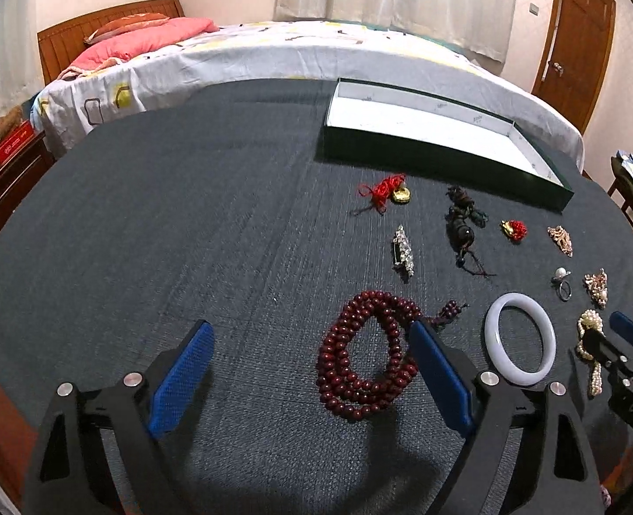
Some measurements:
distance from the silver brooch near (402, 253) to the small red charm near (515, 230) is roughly 131 millimetres
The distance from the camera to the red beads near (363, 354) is 141 millimetres.
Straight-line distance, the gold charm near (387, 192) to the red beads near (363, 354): 134 millimetres.
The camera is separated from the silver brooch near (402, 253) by 175 millimetres.
